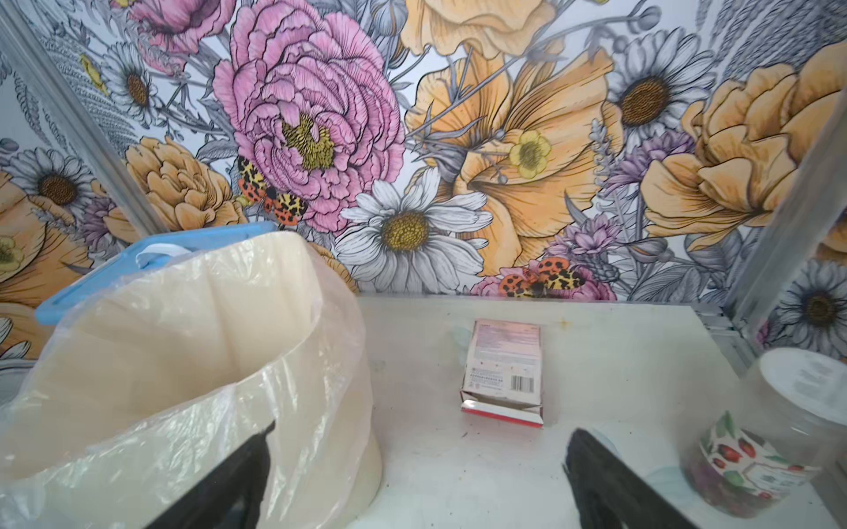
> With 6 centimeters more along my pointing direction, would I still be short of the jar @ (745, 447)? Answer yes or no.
Yes.
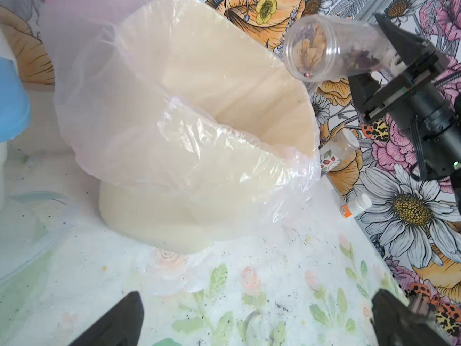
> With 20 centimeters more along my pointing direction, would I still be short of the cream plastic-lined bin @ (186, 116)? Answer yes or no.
No.
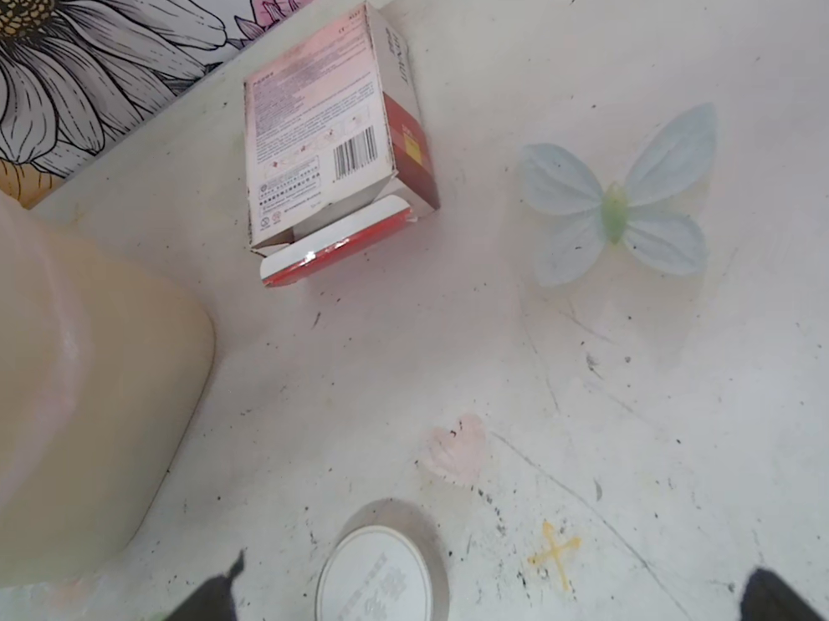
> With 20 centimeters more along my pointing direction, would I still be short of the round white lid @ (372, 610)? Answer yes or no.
No.
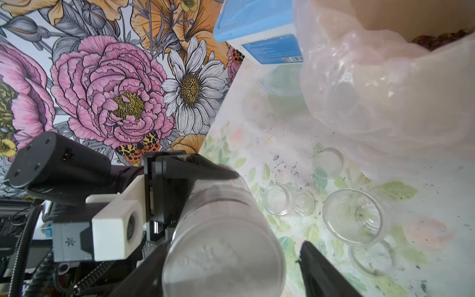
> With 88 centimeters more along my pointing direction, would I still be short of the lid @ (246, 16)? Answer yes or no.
No.
